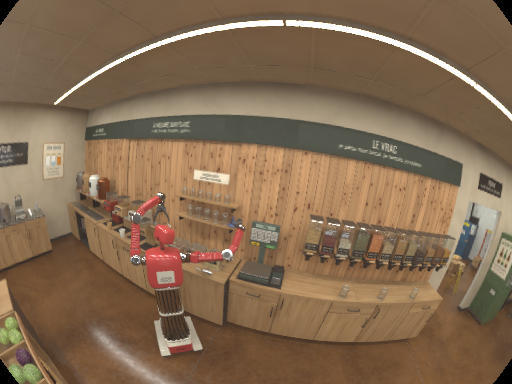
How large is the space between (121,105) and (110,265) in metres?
2.914

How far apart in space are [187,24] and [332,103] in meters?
1.631

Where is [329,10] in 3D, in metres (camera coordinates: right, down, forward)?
(0.417, -1.031, 0.617)

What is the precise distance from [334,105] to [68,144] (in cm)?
523.4

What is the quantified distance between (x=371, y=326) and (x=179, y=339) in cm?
222.0

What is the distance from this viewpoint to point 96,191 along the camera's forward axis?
2643mm

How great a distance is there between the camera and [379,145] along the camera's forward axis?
164.7 centimetres

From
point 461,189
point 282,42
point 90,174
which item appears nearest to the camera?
point 282,42

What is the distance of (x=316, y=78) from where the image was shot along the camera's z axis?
62.56 inches

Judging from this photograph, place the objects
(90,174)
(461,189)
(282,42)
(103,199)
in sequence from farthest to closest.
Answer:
(90,174), (103,199), (461,189), (282,42)

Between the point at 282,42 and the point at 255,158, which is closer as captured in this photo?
the point at 282,42

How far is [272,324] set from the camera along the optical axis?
5.896ft

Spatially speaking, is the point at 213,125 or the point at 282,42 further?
the point at 213,125

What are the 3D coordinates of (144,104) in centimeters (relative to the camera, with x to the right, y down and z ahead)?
(-181.0, -142.1, 237.1)

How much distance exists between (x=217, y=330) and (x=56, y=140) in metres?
4.861

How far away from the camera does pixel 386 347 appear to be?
142.1 centimetres

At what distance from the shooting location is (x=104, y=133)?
264.4cm

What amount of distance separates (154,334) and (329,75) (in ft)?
11.462

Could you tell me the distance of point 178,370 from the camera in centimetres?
114.8

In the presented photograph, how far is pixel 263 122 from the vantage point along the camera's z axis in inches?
75.85

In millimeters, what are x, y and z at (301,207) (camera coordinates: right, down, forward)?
(506, 172, 2000)

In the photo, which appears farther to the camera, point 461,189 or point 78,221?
point 78,221

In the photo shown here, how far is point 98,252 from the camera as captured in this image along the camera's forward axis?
2418mm
